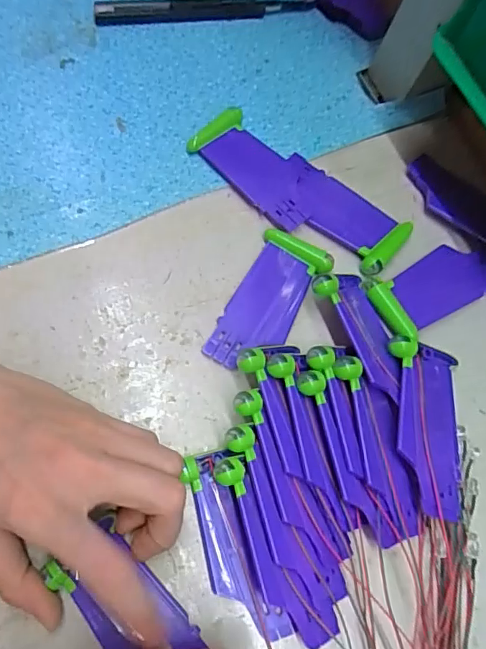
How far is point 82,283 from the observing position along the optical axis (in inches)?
10.49

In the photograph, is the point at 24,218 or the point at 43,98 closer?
the point at 24,218

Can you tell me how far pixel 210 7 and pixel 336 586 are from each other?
0.383 metres

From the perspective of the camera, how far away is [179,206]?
0.973 feet

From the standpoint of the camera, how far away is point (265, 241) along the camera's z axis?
0.297m

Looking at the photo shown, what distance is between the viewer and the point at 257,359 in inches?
9.59

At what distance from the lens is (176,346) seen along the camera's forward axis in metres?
0.264

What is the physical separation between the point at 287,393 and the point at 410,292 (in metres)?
0.102

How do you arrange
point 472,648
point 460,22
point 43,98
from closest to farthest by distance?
point 472,648, point 460,22, point 43,98

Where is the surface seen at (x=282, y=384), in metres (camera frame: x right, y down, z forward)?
(0.019, 0.032, 0.248)

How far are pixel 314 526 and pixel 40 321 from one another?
181 millimetres

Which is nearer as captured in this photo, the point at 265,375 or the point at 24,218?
the point at 265,375

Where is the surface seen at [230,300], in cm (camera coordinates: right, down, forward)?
(-1.0, -1.3, 27.8)

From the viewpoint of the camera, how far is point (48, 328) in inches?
9.96

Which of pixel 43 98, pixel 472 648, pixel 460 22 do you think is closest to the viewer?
pixel 472 648

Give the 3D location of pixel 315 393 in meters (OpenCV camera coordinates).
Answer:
(0.035, 0.036, 0.246)

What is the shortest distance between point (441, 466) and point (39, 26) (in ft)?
1.257

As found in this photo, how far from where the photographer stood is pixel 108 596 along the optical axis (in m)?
0.170

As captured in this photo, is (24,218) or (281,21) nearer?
(24,218)

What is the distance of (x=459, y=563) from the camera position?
0.245m

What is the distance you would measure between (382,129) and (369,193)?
54 mm

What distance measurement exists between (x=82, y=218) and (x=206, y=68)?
0.478 feet

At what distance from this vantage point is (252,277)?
286 millimetres
